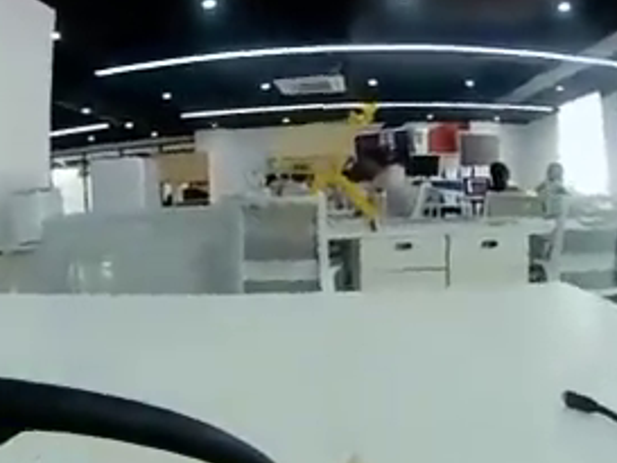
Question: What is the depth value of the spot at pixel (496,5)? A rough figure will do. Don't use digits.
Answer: Four hundred two centimetres.

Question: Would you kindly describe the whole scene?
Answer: This is a blurry view of an indoor space that looks like an open office, with a white surface in the foreground and desks and drawers beyond it. A bright yellow object stands out in the middle, and a few people appear to be in the background. The ceiling is dark, with long strips of light and small spotlights.

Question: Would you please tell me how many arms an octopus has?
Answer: Eight arms

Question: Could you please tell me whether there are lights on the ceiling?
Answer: Yes, there are lights on the ceiling.

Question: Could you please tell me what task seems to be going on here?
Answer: Unclear; no handling task is visible

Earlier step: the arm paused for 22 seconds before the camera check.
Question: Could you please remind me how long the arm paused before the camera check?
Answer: 22 seconds

